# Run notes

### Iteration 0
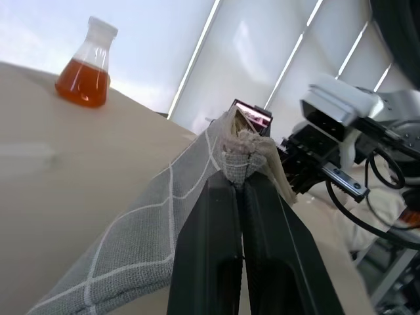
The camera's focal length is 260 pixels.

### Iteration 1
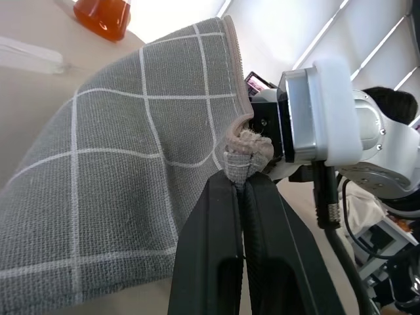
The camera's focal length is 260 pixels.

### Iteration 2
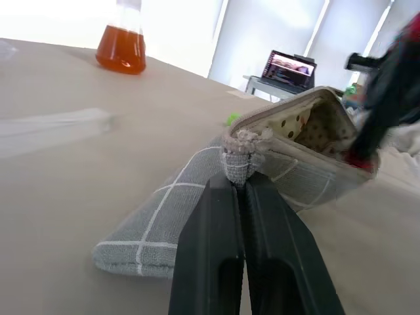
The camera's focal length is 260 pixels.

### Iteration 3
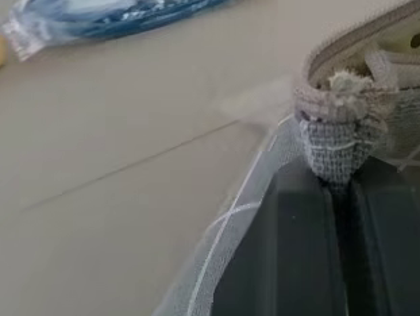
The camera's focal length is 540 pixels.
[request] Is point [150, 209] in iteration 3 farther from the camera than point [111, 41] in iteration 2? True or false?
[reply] false
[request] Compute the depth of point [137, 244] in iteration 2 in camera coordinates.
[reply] ~10.7 cm
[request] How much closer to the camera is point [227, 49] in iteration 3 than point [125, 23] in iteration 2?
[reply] 13.2 cm
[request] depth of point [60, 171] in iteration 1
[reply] ~9.2 cm
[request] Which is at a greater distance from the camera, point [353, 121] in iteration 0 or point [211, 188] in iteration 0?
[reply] point [353, 121] in iteration 0
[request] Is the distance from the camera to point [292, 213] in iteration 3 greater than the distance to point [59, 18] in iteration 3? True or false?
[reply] false
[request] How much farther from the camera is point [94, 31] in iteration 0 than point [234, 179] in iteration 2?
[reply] 43.9 cm
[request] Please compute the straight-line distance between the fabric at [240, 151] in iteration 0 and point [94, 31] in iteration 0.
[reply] ~56.6 cm
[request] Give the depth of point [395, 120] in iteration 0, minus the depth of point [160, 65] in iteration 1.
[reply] 11.4 cm
